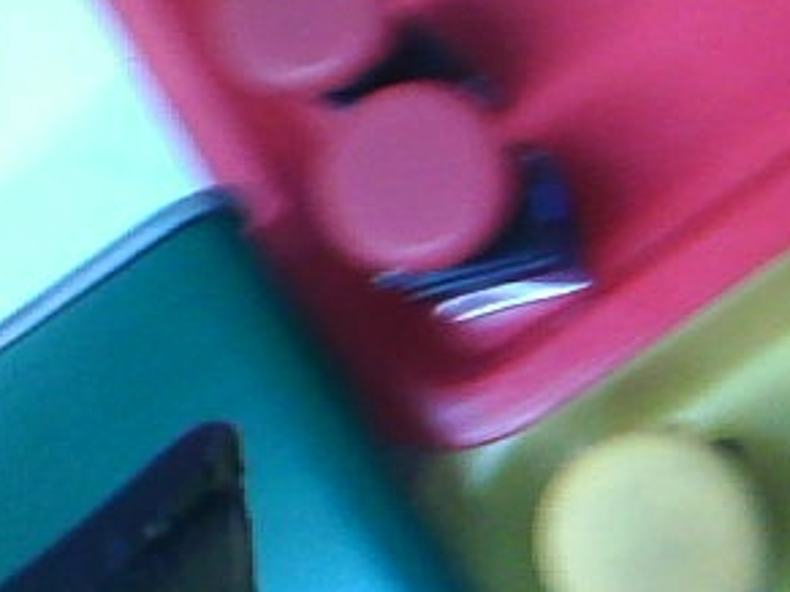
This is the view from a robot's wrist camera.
Prompt: Would pushing the red button near (414, 186) to the right, as seen from the camera, move it toward the yellow button near (650, 536)?
Response: Yes

Prompt: If this photo were mirrored horizontally, would the yellow button near (650, 536) appear to the left or right of the red button near (414, 186)?
Response: Left

